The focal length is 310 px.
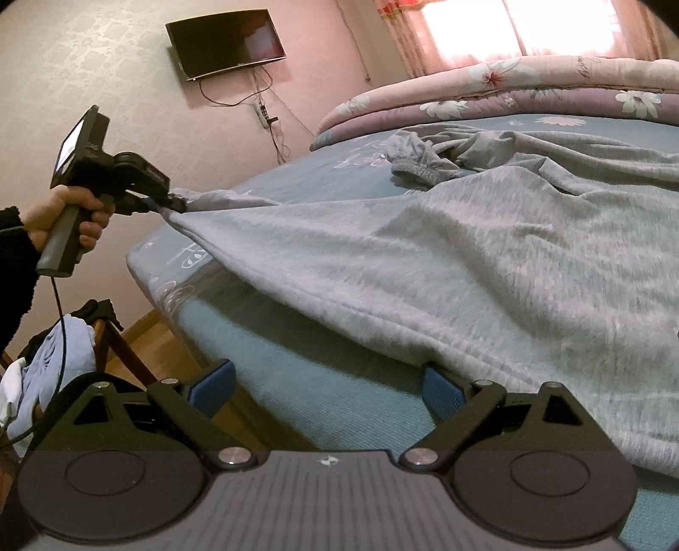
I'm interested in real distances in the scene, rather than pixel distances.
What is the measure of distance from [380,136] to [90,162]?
965mm

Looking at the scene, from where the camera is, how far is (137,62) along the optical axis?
112.2 centimetres

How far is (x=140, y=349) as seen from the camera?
1.350 metres

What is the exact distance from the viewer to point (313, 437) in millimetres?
156

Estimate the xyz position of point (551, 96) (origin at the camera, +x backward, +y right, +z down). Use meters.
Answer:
(-0.646, 0.671, -0.588)

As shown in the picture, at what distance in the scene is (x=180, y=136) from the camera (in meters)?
1.426

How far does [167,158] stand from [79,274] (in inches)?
29.85

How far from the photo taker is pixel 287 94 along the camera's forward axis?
1.813m

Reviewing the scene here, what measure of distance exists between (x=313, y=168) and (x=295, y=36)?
68.87 inches

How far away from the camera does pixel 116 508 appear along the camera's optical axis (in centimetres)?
3.5

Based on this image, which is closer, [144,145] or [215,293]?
[215,293]

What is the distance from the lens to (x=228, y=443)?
0.063 m

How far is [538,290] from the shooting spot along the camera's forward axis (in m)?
0.150

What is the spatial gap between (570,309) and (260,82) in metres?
2.096

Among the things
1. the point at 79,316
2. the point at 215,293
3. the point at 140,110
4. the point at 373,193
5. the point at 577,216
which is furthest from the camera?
the point at 140,110

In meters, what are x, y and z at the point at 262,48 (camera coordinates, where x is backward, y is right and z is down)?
(-1.501, -0.417, -1.491)

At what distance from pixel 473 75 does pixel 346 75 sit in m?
1.678

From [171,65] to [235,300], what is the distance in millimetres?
1759

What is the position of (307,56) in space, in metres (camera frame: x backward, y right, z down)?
(-1.844, -0.165, -1.706)

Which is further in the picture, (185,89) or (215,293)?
(185,89)

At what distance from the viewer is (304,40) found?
1.786 metres

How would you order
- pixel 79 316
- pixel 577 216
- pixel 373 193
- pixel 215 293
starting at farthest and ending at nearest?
pixel 79 316 > pixel 373 193 > pixel 215 293 > pixel 577 216

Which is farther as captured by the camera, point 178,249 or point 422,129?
point 178,249
